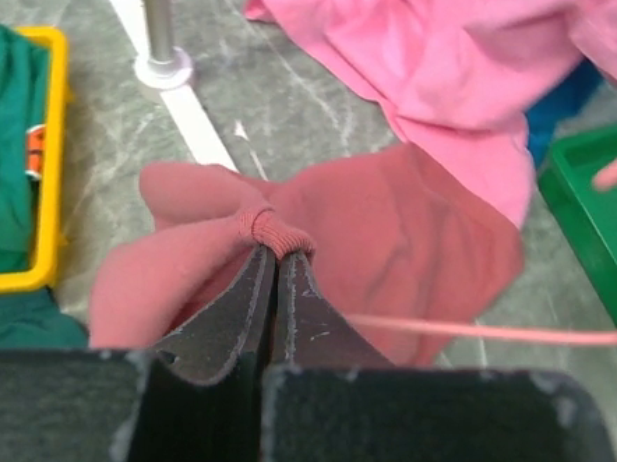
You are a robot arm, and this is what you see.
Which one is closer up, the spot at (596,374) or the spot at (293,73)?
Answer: the spot at (596,374)
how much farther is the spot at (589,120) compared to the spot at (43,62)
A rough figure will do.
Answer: 12cm
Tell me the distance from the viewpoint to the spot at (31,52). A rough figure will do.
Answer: 47cm
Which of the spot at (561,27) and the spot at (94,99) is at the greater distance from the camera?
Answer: the spot at (94,99)
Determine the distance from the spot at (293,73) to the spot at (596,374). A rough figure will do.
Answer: 41cm
